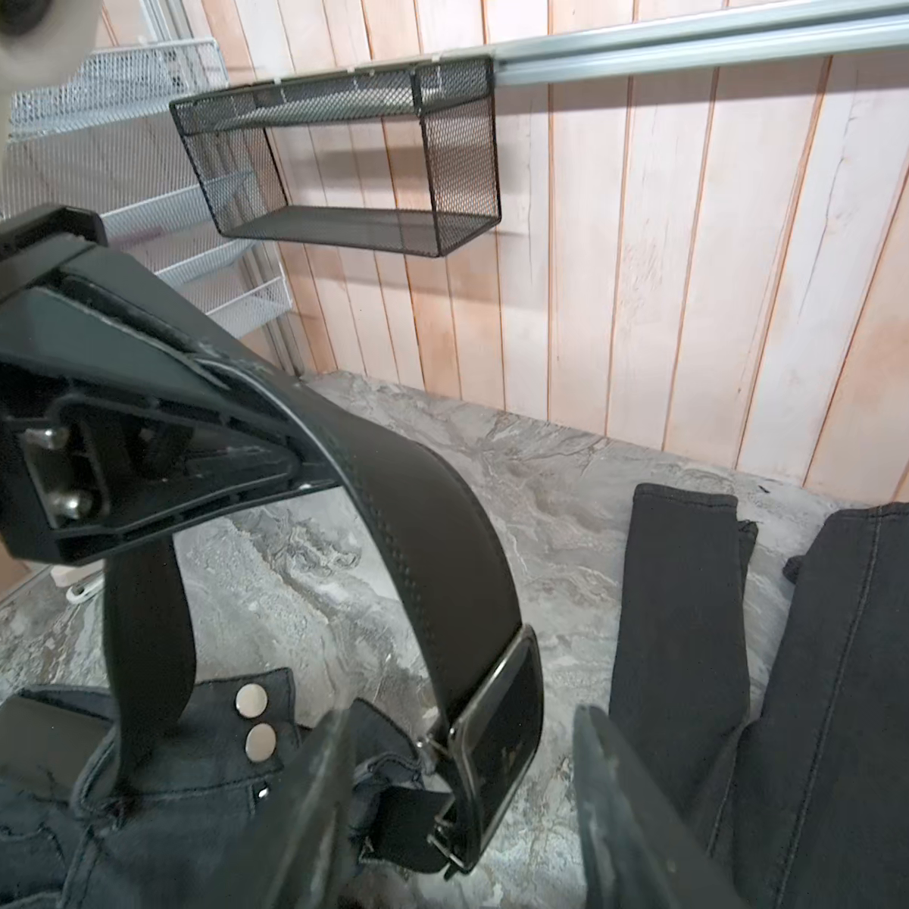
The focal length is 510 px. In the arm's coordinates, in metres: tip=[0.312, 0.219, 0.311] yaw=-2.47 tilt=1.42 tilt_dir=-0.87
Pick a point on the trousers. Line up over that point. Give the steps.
Trousers: pixel (847, 797)
Spot straight below the gripper: below the picture
Offset right in the picture ≈ 0.194 m
Offset up in the picture ≈ 0.093 m
Picture right, in the arm's axes = (cos(yaw), sin(yaw)) = (cos(-2.47), sin(-2.47)) = (-0.783, -0.622)
Picture up, in the arm's axes = (-sin(yaw), cos(yaw)) = (0.622, -0.783)
Move = offset right · picture right + offset up · picture up = 0.194 · (-0.783, -0.622) + 0.093 · (0.622, -0.783) = (-0.094, -0.193) m
New position = tip + move = (0.312, 0.219) + (-0.094, -0.193) = (0.218, 0.026) m
Distance to move = √((-0.094)² + (-0.193)²) = 0.215 m
Lined up to begin with (within 0.02 m)? 0.215 ≥ 0.02, so no
